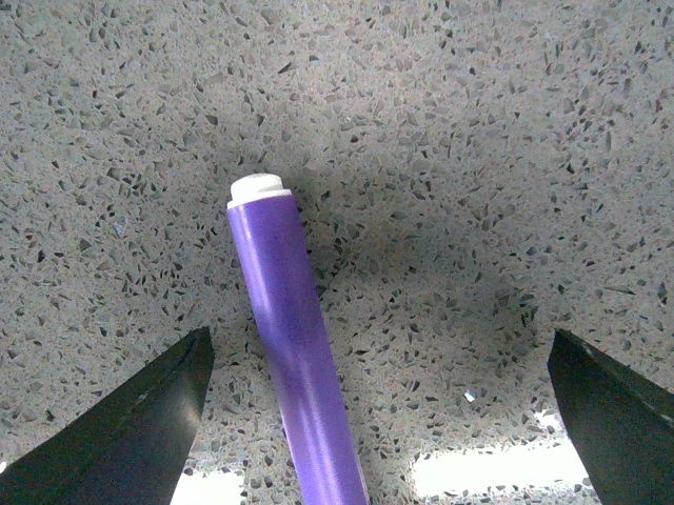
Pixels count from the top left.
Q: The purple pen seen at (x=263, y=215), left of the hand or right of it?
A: Left, as far as I can tell.
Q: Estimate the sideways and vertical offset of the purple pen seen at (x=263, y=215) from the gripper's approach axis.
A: Shift 1.0 inches to the left and 1.3 inches up.
